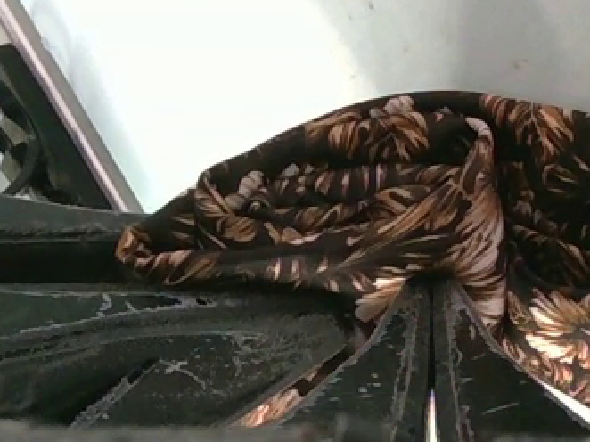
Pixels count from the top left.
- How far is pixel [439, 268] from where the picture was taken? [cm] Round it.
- Approximately 13 cm
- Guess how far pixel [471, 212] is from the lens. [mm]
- Approximately 133 mm
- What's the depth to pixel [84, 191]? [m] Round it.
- Approximately 0.34 m
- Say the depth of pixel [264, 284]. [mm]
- Approximately 132 mm
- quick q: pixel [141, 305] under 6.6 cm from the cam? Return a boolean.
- False
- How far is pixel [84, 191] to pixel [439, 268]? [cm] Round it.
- Approximately 24 cm
